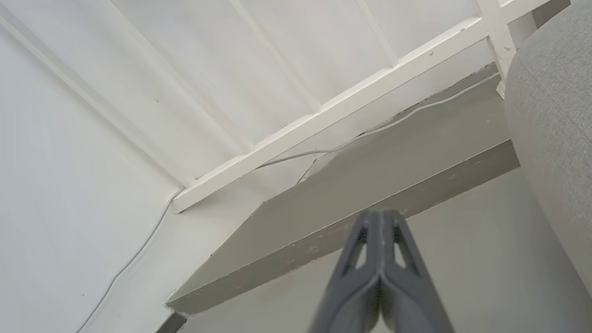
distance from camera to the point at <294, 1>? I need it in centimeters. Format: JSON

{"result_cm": 93.6}

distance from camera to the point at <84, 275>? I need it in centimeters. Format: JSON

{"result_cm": 93.1}

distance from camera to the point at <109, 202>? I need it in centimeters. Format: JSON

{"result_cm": 94.0}

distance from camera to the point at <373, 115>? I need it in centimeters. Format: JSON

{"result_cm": 99.3}

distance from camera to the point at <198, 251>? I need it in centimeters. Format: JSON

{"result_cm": 104.8}

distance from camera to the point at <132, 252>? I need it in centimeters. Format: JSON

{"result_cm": 97.2}

